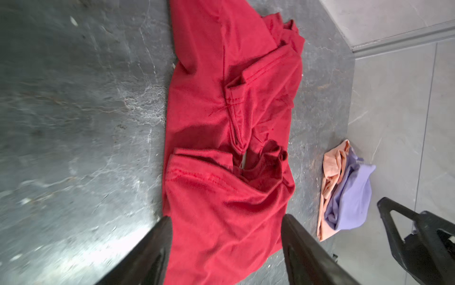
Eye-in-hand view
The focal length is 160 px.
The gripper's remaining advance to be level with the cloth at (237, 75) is 0.150 m.
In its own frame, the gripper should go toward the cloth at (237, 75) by 0.015 m right and 0.061 m up.
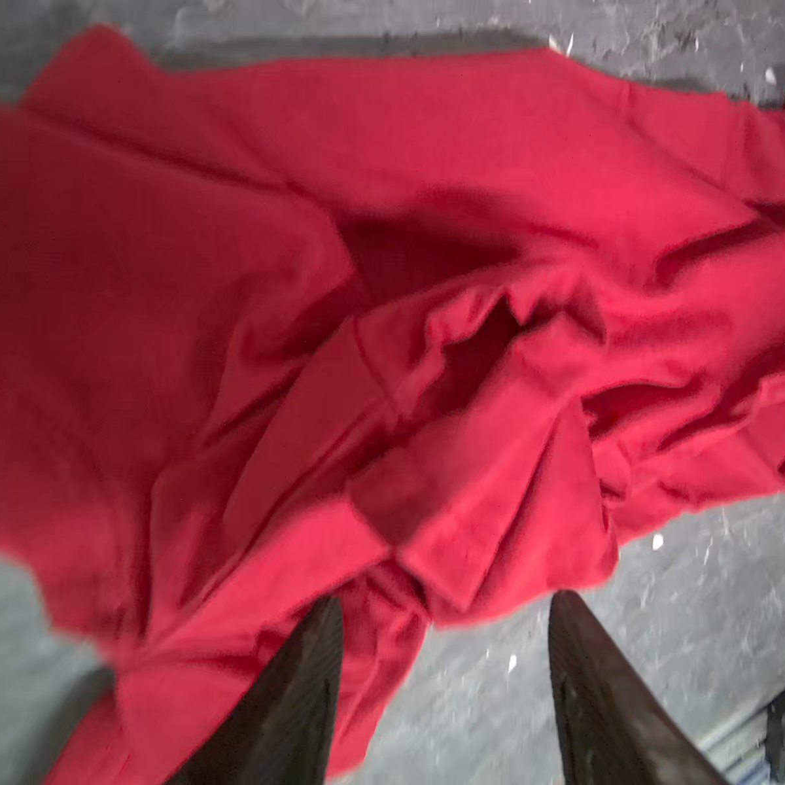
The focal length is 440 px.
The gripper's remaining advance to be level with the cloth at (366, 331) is 0.055 m.
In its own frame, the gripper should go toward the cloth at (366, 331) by 0.021 m left and 0.042 m up.
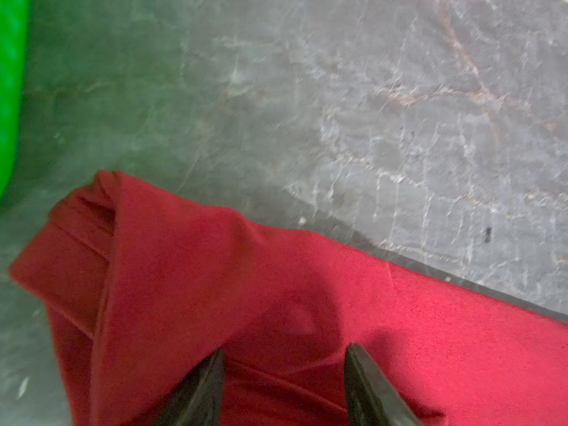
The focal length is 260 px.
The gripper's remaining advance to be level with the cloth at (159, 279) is 0.009 m.
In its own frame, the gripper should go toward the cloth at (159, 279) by 0.041 m left and 0.031 m up.
